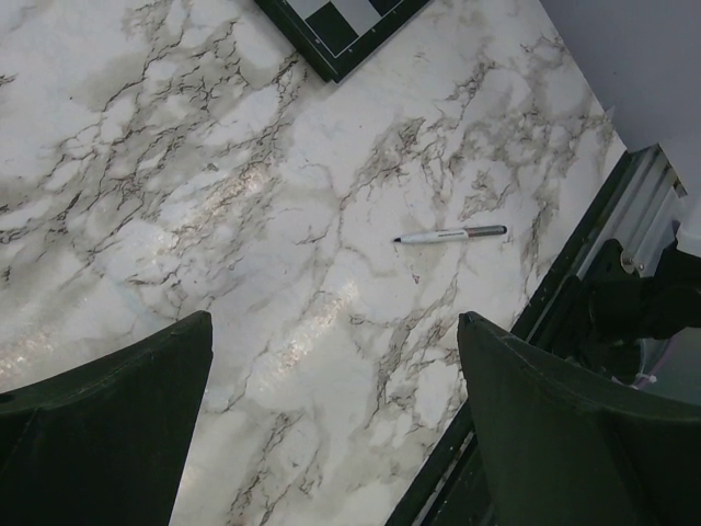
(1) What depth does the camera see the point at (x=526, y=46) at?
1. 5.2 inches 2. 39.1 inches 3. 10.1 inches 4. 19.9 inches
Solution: 4.
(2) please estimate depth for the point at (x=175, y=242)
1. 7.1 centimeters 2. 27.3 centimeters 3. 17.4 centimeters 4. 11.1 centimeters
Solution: 2.
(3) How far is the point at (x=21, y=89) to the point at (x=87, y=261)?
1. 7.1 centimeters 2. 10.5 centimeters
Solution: 2.
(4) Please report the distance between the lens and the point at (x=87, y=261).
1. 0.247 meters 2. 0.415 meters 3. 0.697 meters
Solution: 1.
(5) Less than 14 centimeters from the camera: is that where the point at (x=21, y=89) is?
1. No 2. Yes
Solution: 1.
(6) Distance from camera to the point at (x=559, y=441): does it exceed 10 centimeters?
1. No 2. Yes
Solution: 1.
